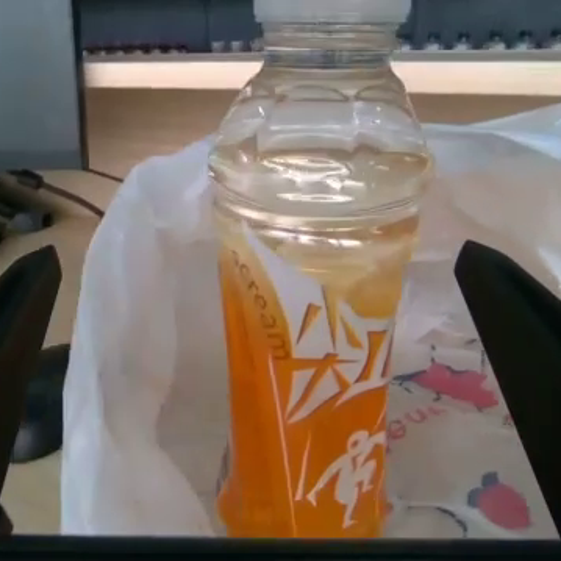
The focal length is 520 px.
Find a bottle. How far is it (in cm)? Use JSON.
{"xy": [318, 157], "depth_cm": 12.9}
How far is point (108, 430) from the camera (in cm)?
15.8
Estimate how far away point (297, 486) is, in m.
0.175
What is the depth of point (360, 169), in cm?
12.8
